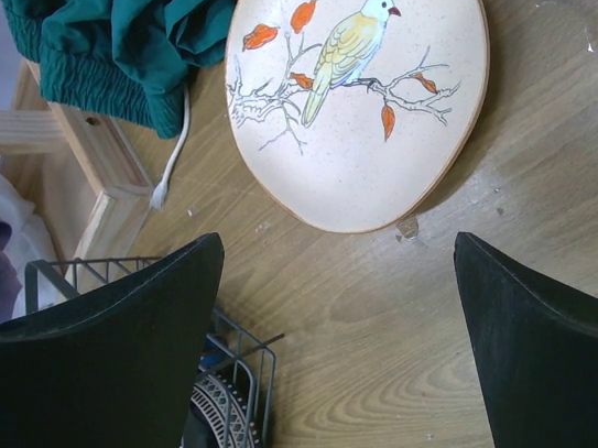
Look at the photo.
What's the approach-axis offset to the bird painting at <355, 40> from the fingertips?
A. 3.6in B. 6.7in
B. 6.7in
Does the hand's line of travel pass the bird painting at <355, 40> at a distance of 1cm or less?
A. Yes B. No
B. No
